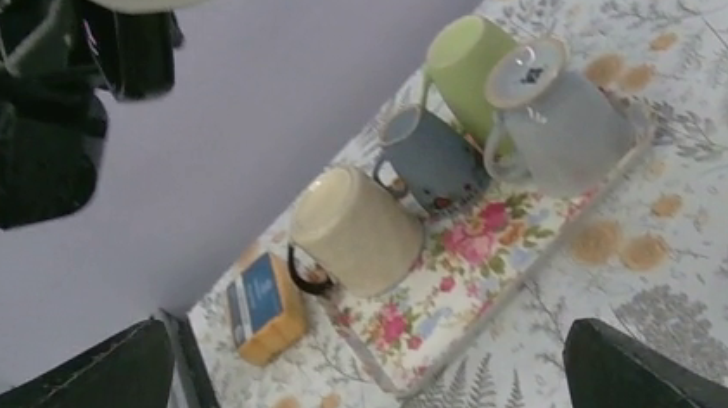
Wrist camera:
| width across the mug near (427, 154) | 9.8 cm |
